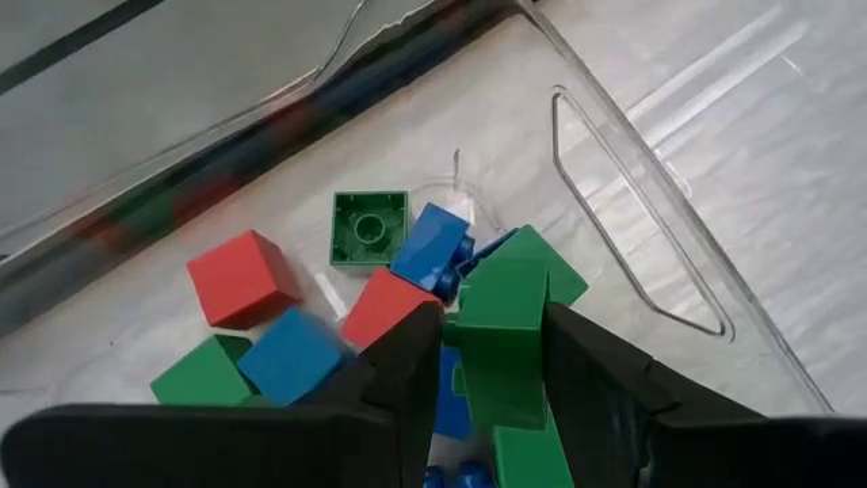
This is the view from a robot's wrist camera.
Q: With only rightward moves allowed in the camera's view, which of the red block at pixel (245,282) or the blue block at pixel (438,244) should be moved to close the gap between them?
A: the red block
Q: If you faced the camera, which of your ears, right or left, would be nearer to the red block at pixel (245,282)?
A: right
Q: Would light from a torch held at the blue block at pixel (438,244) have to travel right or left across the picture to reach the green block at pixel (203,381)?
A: left
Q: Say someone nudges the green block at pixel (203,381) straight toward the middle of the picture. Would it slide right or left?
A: right
